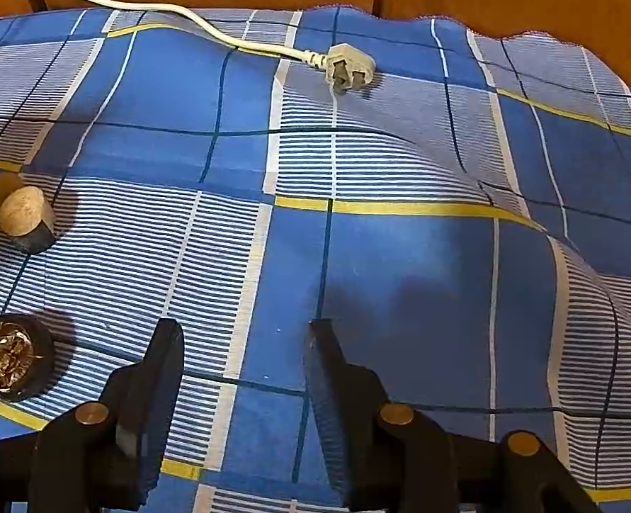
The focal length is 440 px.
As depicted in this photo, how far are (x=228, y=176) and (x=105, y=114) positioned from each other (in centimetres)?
11.3

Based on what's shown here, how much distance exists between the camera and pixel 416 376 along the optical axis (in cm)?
21.0

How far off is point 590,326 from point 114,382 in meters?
0.233

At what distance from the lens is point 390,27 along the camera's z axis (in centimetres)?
36.6

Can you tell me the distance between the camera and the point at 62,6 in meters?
0.361

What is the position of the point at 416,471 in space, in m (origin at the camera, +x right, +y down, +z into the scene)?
(0.019, 0.037, 0.068)

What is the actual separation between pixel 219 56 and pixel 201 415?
24.5 centimetres

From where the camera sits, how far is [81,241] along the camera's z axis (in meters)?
0.227

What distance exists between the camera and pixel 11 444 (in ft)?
0.210

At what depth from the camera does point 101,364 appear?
19.4 cm

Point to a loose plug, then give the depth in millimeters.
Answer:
(348, 69), 296 millimeters

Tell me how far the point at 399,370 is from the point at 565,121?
26.8cm

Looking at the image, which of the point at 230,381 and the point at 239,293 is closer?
the point at 230,381

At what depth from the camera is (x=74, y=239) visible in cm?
22.7

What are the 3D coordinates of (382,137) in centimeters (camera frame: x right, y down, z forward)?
(4.2, -7.1, 25.4)

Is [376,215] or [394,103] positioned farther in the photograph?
[394,103]

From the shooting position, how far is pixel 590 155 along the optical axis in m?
0.305

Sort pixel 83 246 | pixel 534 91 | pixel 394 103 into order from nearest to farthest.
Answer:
1. pixel 83 246
2. pixel 394 103
3. pixel 534 91
